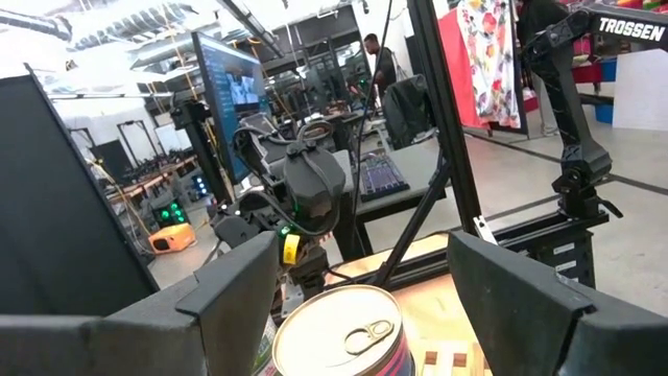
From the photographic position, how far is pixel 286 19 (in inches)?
186.15

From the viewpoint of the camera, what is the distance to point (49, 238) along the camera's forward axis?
1445mm

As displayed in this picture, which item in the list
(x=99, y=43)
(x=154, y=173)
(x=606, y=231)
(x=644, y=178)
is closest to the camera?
(x=606, y=231)

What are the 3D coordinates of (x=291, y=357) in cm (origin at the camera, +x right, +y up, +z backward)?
(-2.8, -10.2, -20.6)

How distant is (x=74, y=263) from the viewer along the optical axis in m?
1.505

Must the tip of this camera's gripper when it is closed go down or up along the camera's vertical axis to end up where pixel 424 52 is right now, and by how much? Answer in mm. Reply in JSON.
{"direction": "up", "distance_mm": 270}

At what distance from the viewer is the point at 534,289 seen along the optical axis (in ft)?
0.225

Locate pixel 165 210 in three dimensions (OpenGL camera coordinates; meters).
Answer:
(-2.399, -0.264, -4.714)

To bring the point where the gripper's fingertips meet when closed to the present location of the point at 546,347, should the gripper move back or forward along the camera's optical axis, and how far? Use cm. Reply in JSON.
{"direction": "back", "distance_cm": 4.3}

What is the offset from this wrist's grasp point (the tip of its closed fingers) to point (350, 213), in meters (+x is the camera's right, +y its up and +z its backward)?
(0.032, -0.050, -0.959)

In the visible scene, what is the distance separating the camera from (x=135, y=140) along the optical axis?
4.751 meters

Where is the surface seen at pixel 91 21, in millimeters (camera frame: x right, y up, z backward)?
(-2854, 1978, -3888)

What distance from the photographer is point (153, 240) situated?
4188mm

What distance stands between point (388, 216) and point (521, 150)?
3.211 m

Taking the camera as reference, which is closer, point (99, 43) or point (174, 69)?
point (99, 43)

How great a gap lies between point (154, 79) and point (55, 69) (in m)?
1.140

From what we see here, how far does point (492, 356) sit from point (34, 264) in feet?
6.115

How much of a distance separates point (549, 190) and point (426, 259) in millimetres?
2390

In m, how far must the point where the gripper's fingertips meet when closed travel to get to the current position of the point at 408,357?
0.134

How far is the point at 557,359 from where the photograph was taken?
2.51 inches

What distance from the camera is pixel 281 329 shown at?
9.15 inches

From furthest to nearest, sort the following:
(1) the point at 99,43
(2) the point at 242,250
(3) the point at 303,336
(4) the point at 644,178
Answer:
1. (1) the point at 99,43
2. (4) the point at 644,178
3. (3) the point at 303,336
4. (2) the point at 242,250

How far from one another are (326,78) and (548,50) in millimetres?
4348

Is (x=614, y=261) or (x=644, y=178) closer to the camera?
(x=614, y=261)

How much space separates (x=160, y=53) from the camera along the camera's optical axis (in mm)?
4835

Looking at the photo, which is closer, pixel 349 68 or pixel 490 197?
pixel 490 197

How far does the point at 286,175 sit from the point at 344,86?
179.01 inches
